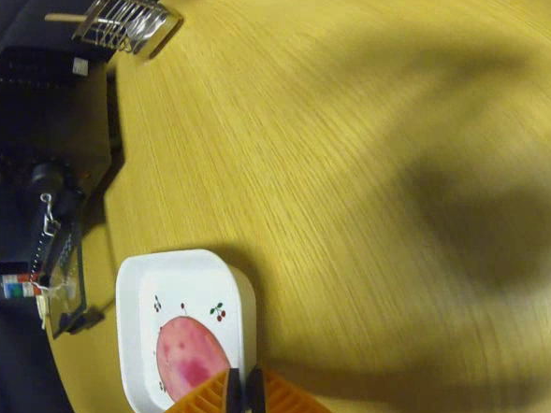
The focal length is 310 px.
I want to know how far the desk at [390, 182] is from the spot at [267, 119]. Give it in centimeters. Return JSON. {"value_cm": 8.8}
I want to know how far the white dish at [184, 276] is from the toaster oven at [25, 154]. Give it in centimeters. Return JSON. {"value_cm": 19.9}
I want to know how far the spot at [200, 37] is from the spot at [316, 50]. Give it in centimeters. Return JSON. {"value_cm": 13.7}
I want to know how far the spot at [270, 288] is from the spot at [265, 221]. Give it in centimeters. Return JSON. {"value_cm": 4.2}
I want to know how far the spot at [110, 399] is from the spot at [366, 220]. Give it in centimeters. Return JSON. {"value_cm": 45.0}
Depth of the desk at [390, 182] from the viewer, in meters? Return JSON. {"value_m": 0.131}
